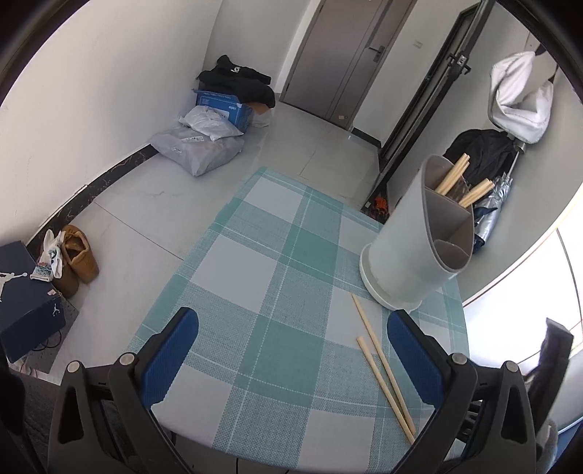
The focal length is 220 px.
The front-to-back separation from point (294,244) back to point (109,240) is 30.6 centimetres.
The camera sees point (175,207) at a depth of 77.2 centimetres.
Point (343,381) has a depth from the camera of 18.7 centimetres.
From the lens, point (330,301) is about 24.4 centimetres away.
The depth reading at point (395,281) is 23.4 centimetres.
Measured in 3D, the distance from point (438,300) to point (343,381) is 23.4 centimetres.
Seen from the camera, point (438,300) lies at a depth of 31.0 centimetres.
